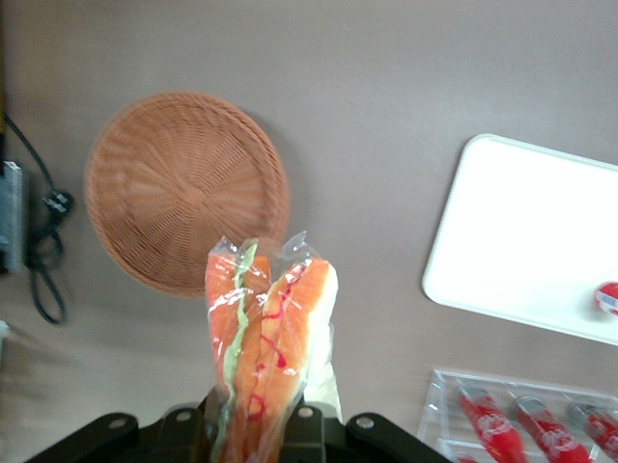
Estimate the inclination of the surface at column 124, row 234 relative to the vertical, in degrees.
38°
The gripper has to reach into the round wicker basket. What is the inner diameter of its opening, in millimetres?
271 millimetres
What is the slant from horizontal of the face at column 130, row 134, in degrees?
45°
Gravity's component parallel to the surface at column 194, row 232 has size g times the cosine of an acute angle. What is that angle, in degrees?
88°
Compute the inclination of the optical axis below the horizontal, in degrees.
79°
